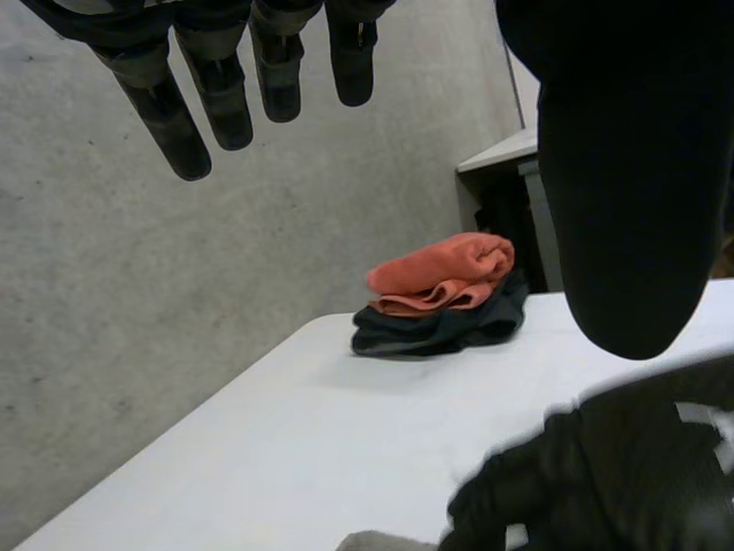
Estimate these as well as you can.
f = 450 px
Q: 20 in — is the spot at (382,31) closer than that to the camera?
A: No.
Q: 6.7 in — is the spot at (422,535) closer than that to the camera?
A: No.
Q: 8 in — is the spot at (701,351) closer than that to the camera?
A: No.
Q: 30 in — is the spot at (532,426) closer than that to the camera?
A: Yes.
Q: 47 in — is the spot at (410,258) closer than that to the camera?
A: Yes.
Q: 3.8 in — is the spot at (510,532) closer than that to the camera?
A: No.
